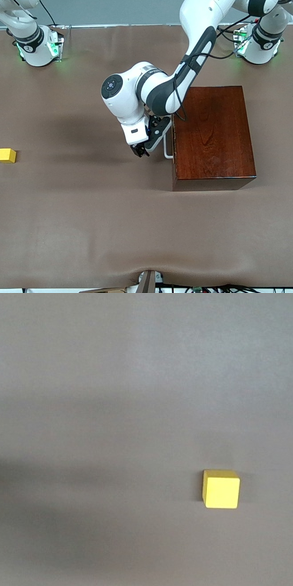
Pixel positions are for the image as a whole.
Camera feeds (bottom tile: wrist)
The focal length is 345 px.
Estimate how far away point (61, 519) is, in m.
0.61
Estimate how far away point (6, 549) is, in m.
0.64
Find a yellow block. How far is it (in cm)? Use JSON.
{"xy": [221, 490], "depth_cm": 53.1}
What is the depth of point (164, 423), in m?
0.55
